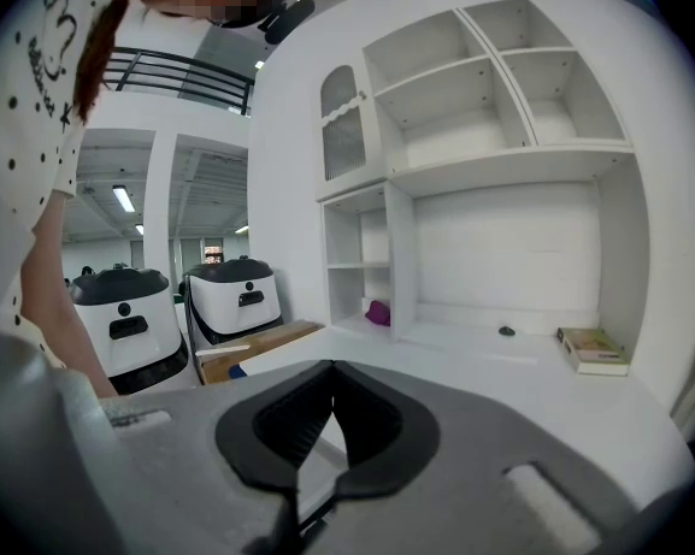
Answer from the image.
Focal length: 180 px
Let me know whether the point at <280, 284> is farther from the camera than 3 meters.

No.

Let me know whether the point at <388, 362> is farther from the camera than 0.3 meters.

Yes.

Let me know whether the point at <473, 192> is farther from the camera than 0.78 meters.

No.

